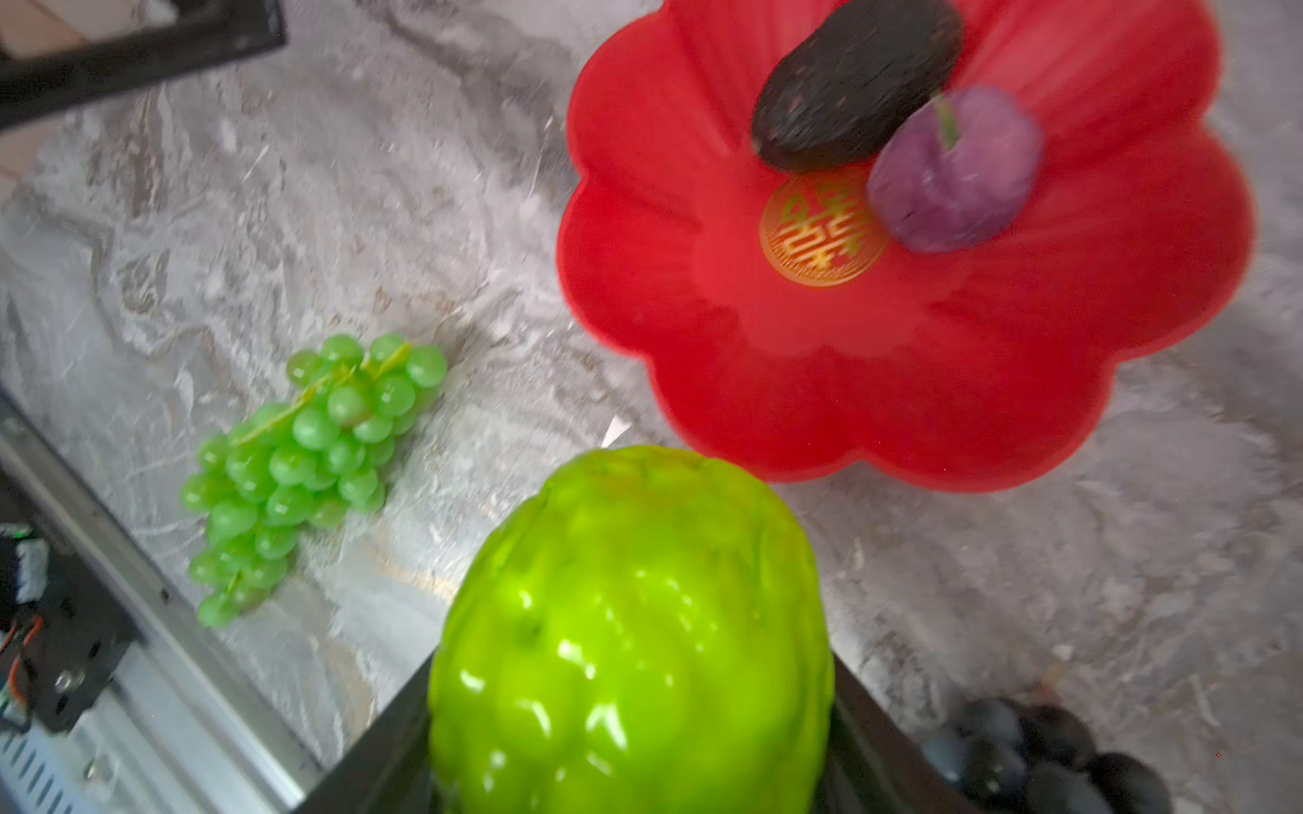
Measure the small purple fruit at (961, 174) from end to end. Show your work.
True span ≈ 5.6 cm
Edge pixels: (907, 120), (1011, 224)
Span in the image = √((1011 - 907)² + (224 - 120)²) = 147 px
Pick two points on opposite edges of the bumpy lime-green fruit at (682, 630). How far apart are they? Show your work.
True span ≈ 5.9 cm
Edge pixels: (444, 630), (826, 630)
Span in the image = 826 - 444 = 382 px
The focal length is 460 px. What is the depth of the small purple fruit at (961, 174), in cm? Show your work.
Distance from the camera = focal length × true span / span in the image = 460 × 5.6 / 147 = 17.5 cm
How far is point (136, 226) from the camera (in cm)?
35.0
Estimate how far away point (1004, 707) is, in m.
0.165
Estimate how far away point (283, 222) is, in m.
0.318
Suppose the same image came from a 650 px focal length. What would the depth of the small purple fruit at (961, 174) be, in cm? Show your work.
Distance from the camera = focal length × true span / span in the image = 650 × 5.6 / 147 = 24.8 cm
